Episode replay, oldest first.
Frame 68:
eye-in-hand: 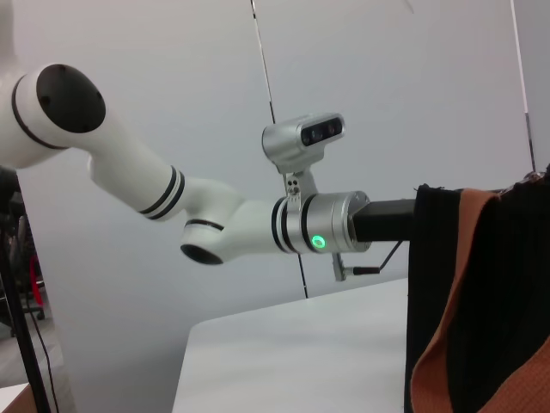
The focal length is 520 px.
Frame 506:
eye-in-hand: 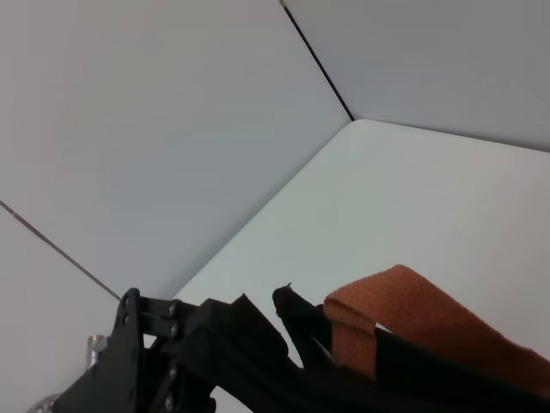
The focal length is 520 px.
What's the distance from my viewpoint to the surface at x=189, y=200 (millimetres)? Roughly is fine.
The depth is 678 mm.
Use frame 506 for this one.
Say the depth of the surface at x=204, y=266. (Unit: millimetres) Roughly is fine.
Around 708 mm.
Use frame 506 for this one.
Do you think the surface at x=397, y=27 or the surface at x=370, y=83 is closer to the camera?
The surface at x=397, y=27 is closer to the camera.
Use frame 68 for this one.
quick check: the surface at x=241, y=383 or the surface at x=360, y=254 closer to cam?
Looks like the surface at x=241, y=383.
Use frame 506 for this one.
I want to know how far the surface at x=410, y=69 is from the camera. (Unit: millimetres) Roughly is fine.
562 mm.
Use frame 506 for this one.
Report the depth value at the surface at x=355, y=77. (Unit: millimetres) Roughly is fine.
I'd estimate 663 mm.
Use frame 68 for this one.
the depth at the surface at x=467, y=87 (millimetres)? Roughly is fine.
Estimated at 842 mm.
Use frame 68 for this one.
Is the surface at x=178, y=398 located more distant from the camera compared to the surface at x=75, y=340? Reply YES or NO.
NO
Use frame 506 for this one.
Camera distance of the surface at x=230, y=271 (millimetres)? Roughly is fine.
645 mm, roughly.
